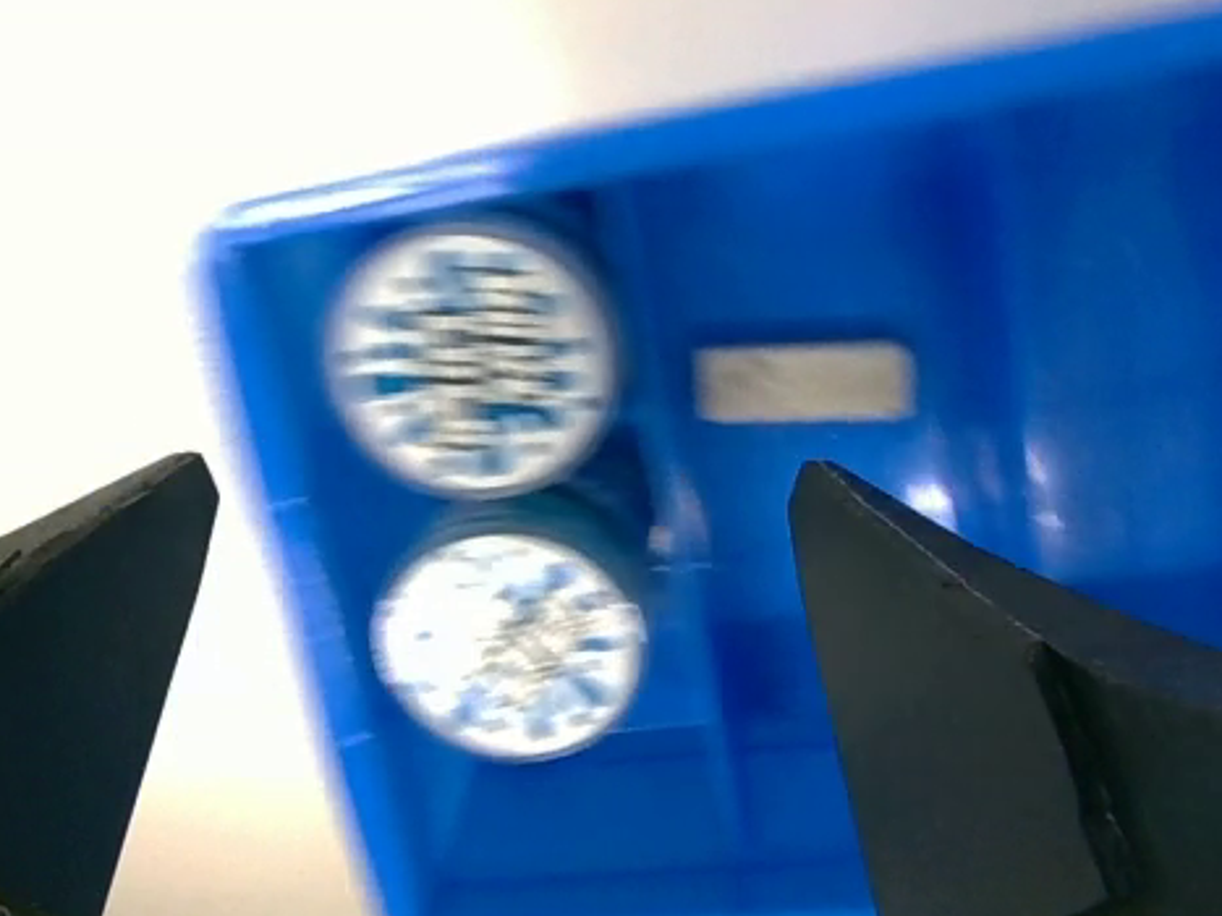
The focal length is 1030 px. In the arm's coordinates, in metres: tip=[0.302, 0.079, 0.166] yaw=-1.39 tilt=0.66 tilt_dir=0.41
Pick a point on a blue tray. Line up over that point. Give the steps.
Blue tray: pixel (1142, 359)
Where the gripper would land: (575, 358)
Offset right in the image: about 0.143 m
Offset up in the image: about -0.012 m
Image right, in the arm's axes = (cos(yaw), sin(yaw)) = (cos(-1.39), sin(-1.39)) = (0.180, -0.984)
Image up, in the arm's axes = (-sin(yaw), cos(yaw)) = (0.984, 0.180)
Move = offset right * image right + offset up * image up = 0.143 * (0.180, -0.984) + (-0.012) * (0.984, 0.180) = (0.014, -0.143) m
Target = tip + move = (0.302, 0.079) + (0.014, -0.143) = (0.316, -0.064) m
Length of the move = sqrt(0.014^2 + (-0.143)^2) = 0.144 m
Lined up before moving (within 0.02 m)? 0.144 >= 0.02, so no
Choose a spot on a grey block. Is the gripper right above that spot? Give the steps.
Grey block: pixel (802, 380)
Where the gripper would land: (575, 358)
Offset right in the image: about 0.053 m
Offset up in the image: about -0.019 m
Image right, in the arm's axes = (cos(yaw), sin(yaw)) = (cos(-1.39), sin(-1.39)) = (0.180, -0.984)
Image up, in the arm's axes = (-sin(yaw), cos(yaw)) = (0.984, 0.180)
Move = offset right * image right + offset up * image up = 0.053 * (0.180, -0.984) + (-0.019) * (0.984, 0.180) = (-0.009, -0.056) m
Target = tip + move = (0.302, 0.079) + (-0.009, -0.056) = (0.293, 0.023) m
Length of the move = sqrt((-0.009)^2 + (-0.056)^2) = 0.057 m
Lined up (within 0.02 m)? 0.057 >= 0.02, so no
